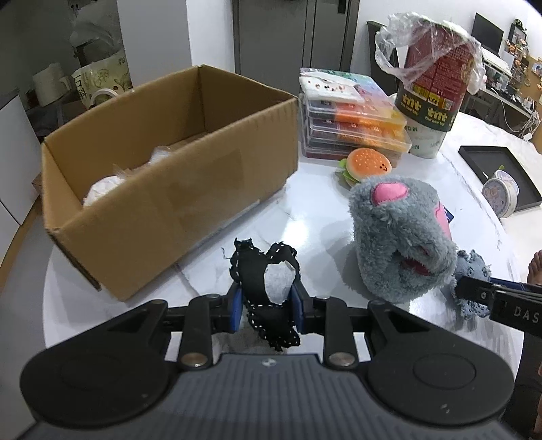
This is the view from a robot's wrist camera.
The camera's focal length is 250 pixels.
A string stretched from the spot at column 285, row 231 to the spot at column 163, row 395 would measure 0.193 m.
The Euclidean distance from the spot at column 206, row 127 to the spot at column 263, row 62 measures 1.530 m.
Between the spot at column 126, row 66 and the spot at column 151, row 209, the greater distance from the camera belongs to the spot at column 126, row 66.
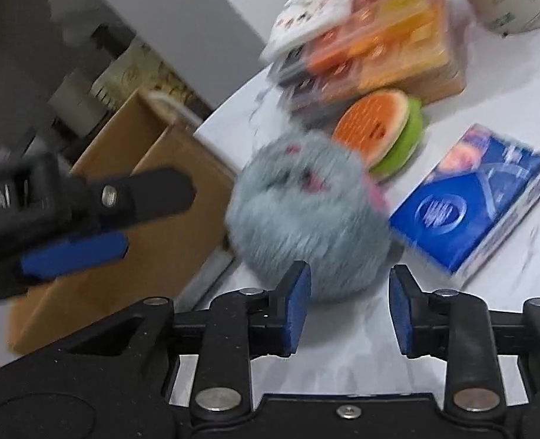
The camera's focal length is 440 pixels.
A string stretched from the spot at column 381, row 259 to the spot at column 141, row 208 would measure 0.115 m.
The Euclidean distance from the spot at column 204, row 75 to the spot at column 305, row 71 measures 0.806 m.
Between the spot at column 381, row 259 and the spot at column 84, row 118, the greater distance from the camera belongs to the spot at column 84, row 118.
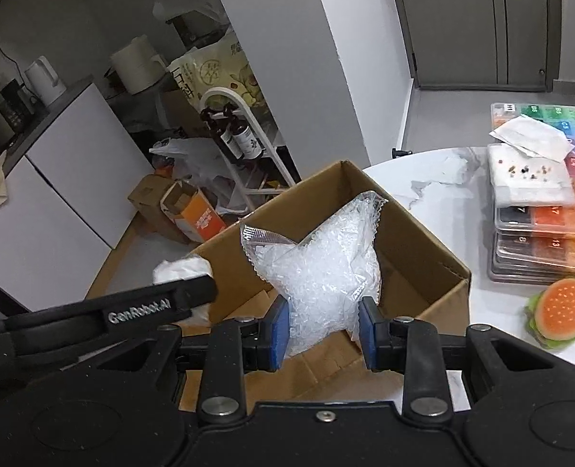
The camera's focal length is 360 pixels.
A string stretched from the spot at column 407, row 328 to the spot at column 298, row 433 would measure 0.052 m.
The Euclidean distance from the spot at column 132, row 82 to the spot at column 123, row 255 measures 0.857 m.
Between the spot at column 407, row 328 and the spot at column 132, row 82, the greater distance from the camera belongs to the spot at column 132, row 82.
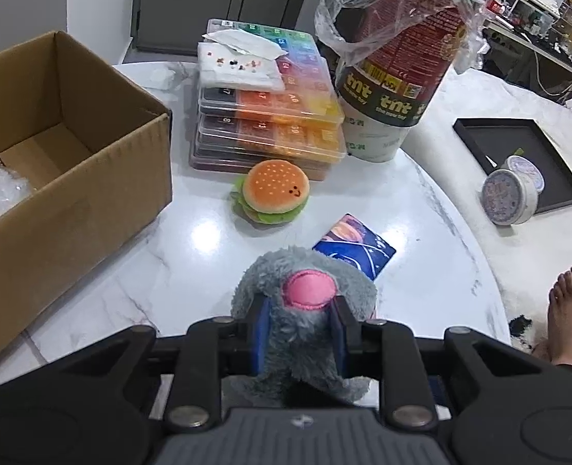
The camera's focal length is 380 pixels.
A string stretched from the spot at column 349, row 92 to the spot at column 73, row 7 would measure 0.766 m.
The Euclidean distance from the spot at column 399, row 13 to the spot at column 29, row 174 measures 0.330 m.
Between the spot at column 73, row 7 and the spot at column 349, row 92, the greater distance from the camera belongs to the spot at column 73, row 7.
